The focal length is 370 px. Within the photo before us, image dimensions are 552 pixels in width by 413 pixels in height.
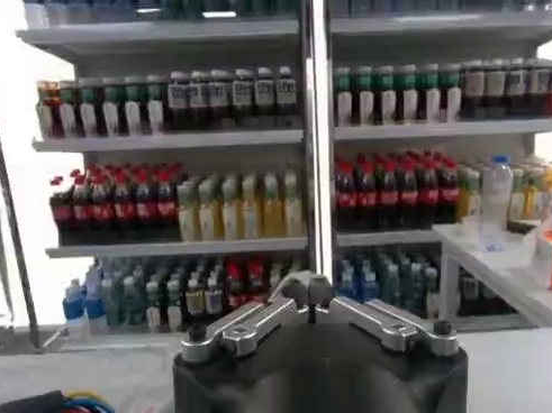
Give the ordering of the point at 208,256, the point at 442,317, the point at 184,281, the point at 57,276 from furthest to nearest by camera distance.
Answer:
the point at 57,276 > the point at 208,256 > the point at 184,281 > the point at 442,317

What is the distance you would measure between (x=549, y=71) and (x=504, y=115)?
0.187 m

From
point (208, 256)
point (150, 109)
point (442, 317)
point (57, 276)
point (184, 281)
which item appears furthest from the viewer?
point (57, 276)

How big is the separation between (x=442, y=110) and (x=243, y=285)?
905 mm

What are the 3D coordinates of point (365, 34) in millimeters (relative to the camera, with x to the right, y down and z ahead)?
(297, -567, 1213)

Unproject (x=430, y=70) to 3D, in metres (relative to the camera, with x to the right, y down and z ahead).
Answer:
(0.506, -0.447, 1.193)

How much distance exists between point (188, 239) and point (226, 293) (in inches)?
9.22

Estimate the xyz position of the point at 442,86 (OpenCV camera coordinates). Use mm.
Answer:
(554, -398, 1206)

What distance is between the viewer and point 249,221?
126.8cm

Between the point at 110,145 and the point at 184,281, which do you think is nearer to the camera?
the point at 110,145

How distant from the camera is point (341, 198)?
1.231 metres

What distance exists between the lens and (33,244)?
2014mm

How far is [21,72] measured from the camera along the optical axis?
1847 millimetres

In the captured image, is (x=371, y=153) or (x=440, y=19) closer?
(x=440, y=19)

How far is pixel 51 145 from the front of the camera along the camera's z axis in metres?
1.258

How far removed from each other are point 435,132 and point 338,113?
12.80 inches

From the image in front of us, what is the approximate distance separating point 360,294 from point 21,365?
100.4 cm

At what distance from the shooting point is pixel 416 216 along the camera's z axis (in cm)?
125.4

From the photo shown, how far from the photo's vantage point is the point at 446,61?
1.439m

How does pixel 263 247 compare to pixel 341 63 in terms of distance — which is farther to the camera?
pixel 341 63

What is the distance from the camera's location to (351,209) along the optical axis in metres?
1.256

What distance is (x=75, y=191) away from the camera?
128.8cm

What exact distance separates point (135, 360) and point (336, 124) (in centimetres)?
96.0
